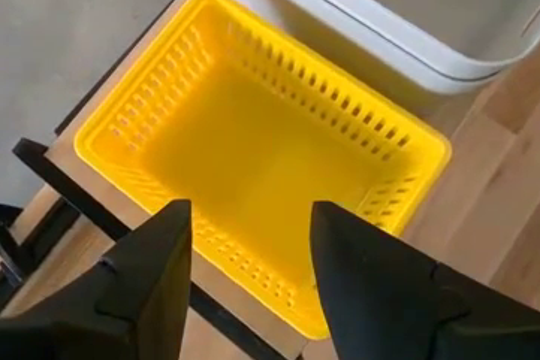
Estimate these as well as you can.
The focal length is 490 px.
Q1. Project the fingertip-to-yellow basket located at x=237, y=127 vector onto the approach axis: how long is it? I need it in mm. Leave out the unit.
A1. 192

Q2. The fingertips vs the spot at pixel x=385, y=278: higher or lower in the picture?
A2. higher

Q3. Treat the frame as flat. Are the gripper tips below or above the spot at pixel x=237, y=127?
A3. below

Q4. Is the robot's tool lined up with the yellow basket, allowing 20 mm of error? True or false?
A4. false

